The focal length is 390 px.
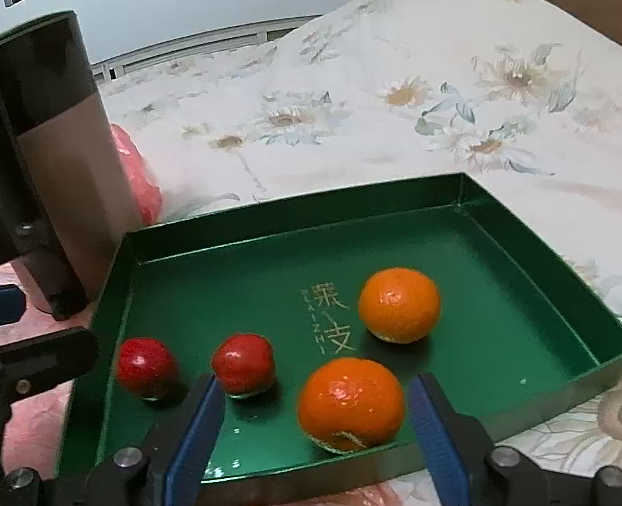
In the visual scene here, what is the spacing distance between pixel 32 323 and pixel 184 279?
14.8 centimetres

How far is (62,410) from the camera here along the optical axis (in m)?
0.185

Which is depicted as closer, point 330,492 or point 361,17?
point 330,492

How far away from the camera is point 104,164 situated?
282 mm

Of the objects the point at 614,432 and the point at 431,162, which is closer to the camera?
the point at 614,432

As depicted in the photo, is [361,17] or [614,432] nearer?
[614,432]

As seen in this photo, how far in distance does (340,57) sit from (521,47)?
367 millimetres

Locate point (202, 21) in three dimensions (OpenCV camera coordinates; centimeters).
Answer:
(-54.4, -117.4, 165.7)

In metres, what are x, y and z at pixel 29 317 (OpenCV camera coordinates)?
(-0.248, 0.052, 0.273)

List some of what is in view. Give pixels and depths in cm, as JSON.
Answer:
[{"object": "red fruits", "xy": [146, 365], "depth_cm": 18.1}, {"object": "oranges", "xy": [350, 403], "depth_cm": 14.4}, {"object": "dark cylindrical appliance", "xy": [29, 159], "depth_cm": 21.9}, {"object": "green tray", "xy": [548, 406], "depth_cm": 14.9}]

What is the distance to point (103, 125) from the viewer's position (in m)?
0.276

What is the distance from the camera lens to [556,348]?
0.196 meters

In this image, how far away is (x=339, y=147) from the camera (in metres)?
0.446

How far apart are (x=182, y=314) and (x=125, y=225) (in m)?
0.118

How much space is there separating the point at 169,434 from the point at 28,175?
0.786 feet

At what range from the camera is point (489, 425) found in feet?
0.471

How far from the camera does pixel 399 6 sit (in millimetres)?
738

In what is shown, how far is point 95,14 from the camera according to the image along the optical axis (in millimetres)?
1459
